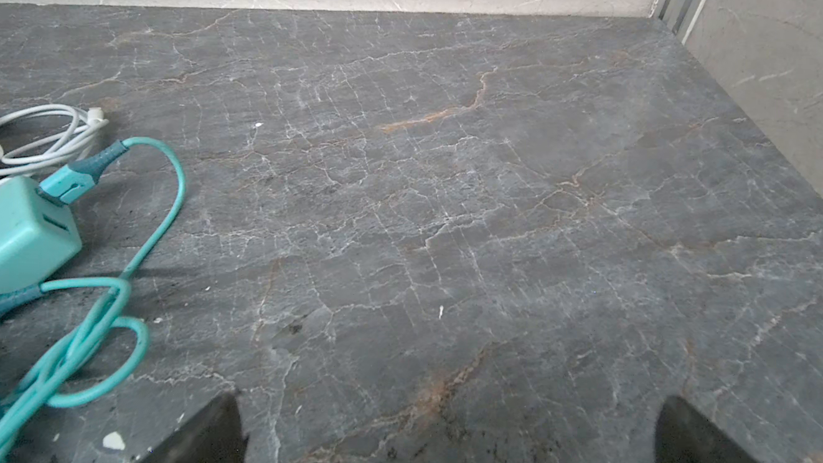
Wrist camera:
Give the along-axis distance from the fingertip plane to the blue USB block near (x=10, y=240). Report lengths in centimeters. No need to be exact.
8
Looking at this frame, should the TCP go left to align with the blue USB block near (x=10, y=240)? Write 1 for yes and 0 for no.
1
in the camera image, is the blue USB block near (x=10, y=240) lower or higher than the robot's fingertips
higher
